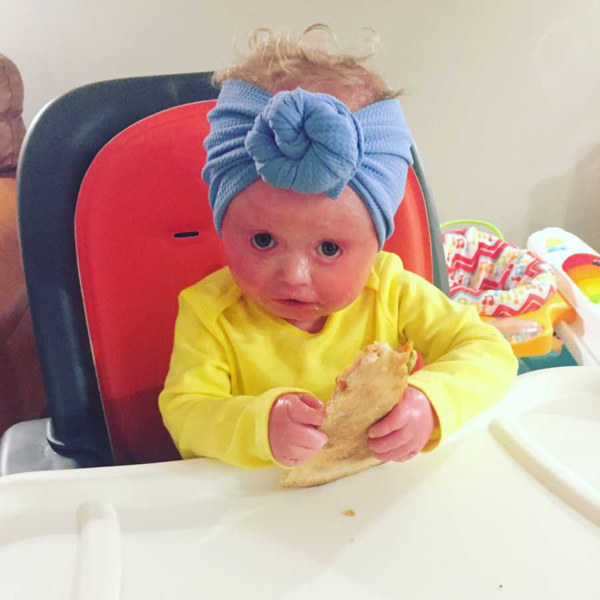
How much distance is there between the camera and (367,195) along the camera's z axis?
57cm

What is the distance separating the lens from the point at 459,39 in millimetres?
1716

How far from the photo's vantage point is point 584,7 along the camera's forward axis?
173 cm

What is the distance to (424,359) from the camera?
0.77 metres

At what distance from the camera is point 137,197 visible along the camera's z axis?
2.58ft

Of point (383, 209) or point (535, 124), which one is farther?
point (535, 124)

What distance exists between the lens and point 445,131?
6.07ft

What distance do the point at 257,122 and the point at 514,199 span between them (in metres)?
1.67

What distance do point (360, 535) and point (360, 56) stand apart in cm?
50

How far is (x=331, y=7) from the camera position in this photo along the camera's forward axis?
5.32 feet

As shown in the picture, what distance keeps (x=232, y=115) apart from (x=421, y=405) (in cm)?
33

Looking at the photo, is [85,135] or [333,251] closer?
[333,251]

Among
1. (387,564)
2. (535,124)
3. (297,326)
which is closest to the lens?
(387,564)

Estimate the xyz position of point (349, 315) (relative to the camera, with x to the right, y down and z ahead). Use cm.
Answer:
(6, 2, 74)

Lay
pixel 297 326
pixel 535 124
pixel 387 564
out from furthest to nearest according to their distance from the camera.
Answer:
pixel 535 124 → pixel 297 326 → pixel 387 564

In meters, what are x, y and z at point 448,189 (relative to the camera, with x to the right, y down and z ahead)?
(0.47, -0.35, 1.95)

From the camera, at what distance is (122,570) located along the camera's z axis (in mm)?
534

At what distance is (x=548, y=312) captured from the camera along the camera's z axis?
1409mm

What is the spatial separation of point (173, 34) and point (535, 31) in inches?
39.3

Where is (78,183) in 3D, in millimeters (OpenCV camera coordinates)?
(-273, -144, 765)

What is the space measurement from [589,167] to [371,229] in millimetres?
1674

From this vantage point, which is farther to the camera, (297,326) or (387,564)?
(297,326)

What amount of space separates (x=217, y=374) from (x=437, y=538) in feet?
0.93
